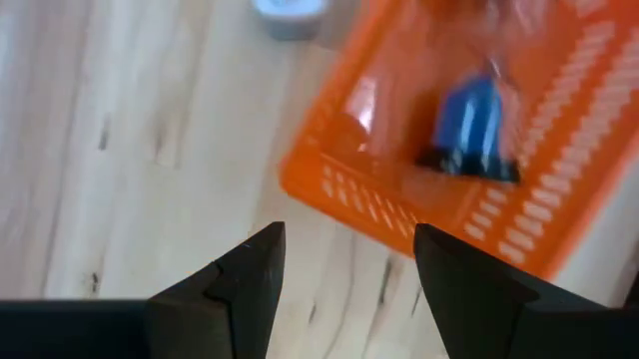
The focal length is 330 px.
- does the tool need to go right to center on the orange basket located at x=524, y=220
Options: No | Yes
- Yes
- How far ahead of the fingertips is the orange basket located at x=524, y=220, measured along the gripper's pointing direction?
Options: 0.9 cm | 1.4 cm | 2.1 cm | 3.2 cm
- 3.2 cm
